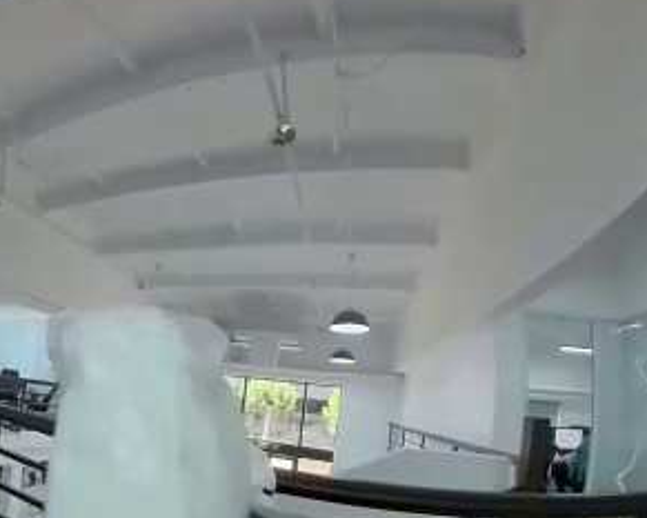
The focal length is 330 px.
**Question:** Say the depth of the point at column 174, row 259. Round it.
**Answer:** About 526 centimeters.

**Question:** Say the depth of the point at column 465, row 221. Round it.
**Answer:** About 386 centimeters.

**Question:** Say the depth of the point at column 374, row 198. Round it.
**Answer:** About 436 centimeters.

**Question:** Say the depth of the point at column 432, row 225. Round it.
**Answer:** About 494 centimeters.

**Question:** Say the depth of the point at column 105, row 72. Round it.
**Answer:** About 227 centimeters.

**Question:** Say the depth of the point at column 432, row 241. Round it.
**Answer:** About 489 centimeters.

